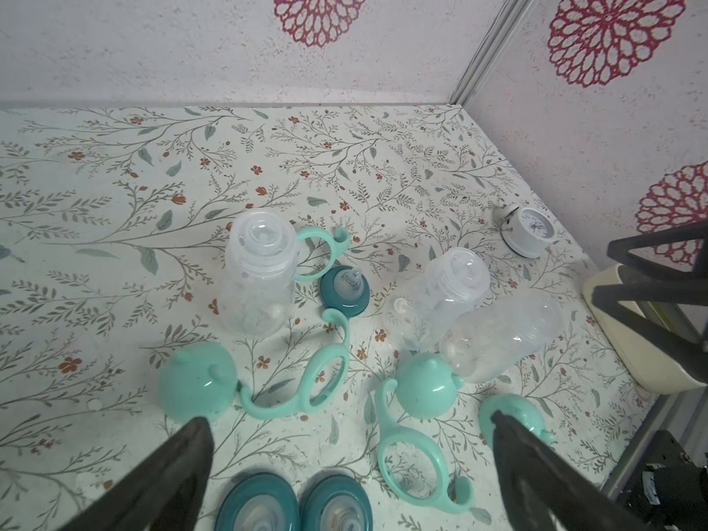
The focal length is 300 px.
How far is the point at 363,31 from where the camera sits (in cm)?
55.1

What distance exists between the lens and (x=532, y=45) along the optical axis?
2.158ft

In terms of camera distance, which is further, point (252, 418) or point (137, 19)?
point (137, 19)

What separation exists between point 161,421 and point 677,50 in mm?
875

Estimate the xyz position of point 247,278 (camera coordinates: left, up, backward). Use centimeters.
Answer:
(8.5, -0.9, -23.9)

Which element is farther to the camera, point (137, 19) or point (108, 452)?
point (137, 19)

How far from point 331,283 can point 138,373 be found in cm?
20.6

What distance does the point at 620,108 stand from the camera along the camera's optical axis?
0.56m

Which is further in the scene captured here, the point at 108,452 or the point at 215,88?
the point at 215,88

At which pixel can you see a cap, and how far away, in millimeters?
[197, 387], 247 millimeters

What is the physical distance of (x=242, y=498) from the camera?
0.25 metres

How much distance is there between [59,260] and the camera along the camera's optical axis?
30.5 cm

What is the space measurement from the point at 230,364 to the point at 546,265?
55.2cm

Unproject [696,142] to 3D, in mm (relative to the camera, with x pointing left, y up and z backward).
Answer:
(-578, 194, -486)

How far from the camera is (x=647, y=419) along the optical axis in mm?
444

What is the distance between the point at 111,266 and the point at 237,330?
15.0 cm

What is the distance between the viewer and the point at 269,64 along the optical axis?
517mm

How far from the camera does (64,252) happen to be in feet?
1.02
